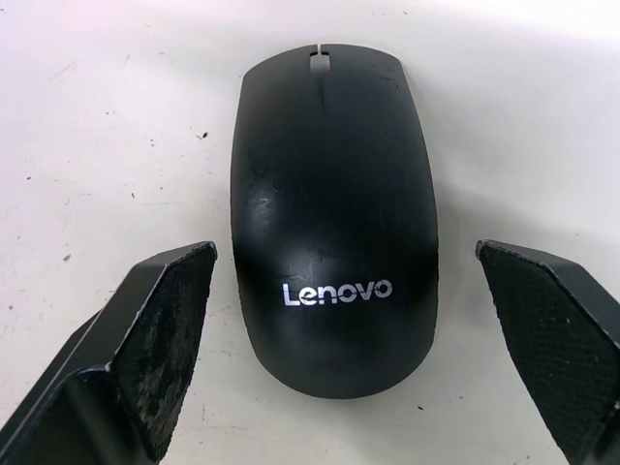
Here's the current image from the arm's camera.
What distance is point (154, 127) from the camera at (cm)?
Point (154, 127) sits about 13.6 cm away.
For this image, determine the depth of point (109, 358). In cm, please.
About 5.4 cm from the camera.
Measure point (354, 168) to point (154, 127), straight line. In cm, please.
roughly 7.9 cm
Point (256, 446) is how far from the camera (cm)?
Roughly 9.8 cm from the viewpoint.
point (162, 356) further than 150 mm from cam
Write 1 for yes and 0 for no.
0
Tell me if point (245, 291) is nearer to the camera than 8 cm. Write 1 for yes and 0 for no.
0
